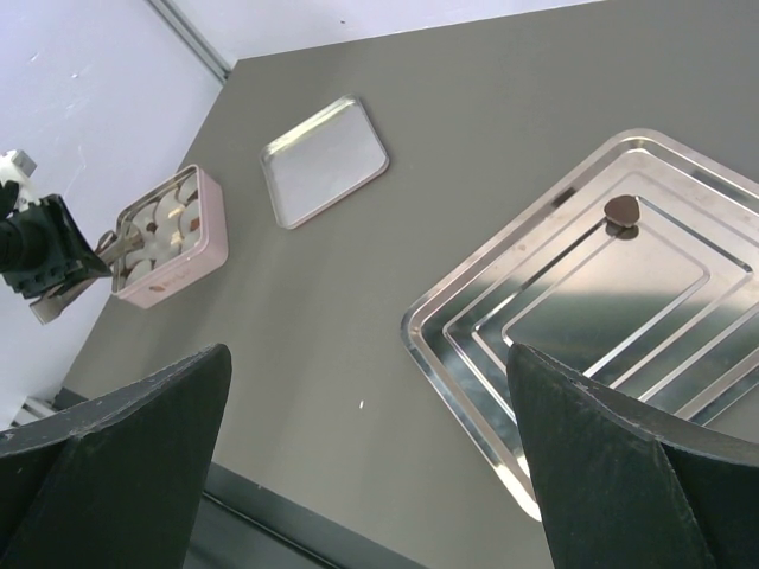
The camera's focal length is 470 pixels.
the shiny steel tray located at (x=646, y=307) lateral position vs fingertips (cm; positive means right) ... 24.9
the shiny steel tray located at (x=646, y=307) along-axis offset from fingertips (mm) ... 177
